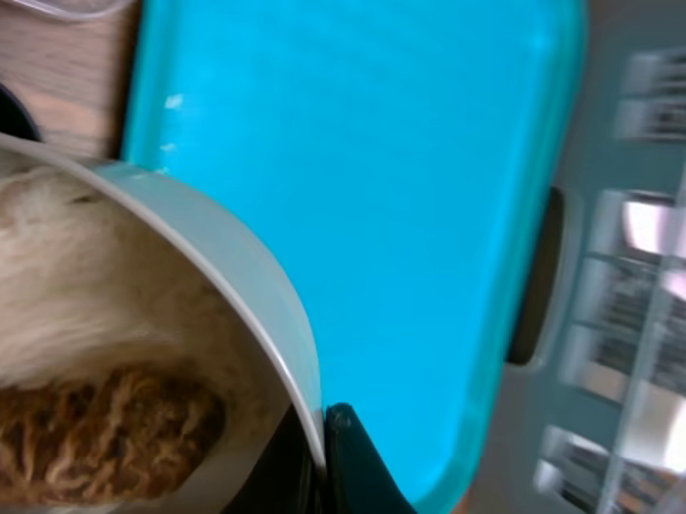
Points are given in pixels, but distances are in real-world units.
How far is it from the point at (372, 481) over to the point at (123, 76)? 16.8 centimeters
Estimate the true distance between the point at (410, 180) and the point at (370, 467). 23.2 centimeters
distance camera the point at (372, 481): 6.2 centimeters
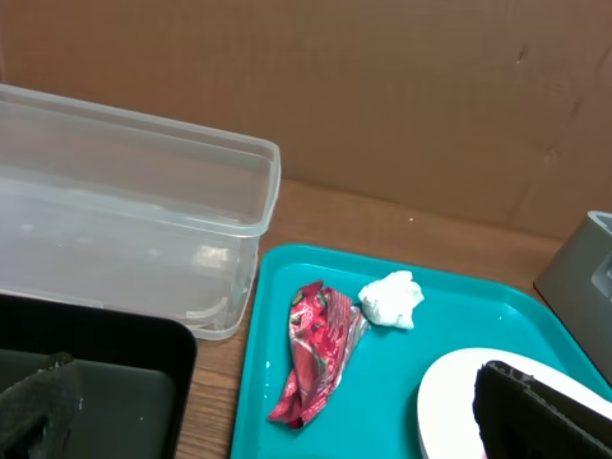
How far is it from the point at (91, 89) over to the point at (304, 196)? 34.3 centimeters
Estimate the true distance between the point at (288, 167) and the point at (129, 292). 37.0 centimeters
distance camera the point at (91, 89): 57.4 centimeters
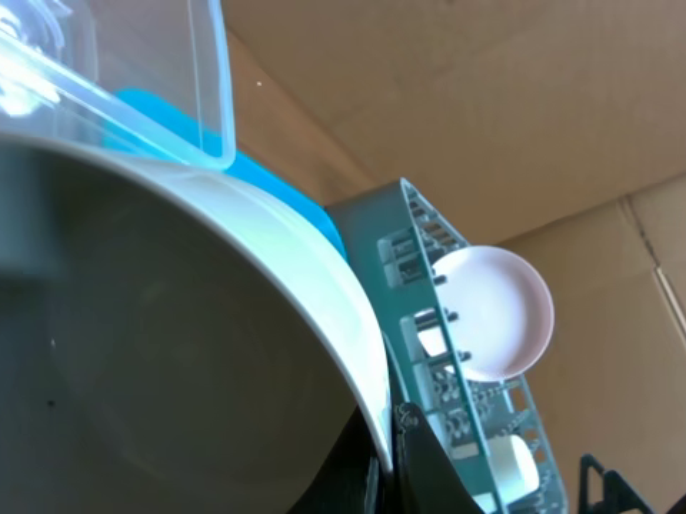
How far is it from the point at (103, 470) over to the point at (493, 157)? 81.7 centimeters
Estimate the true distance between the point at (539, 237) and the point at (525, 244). 4.0 centimeters
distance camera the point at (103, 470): 14.1 centimeters
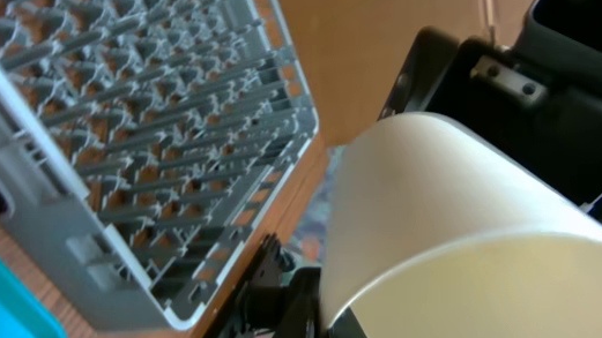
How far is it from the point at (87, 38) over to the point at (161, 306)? 29.0 centimeters
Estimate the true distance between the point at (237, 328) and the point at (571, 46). 50.8 centimeters
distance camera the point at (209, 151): 53.7 centimeters
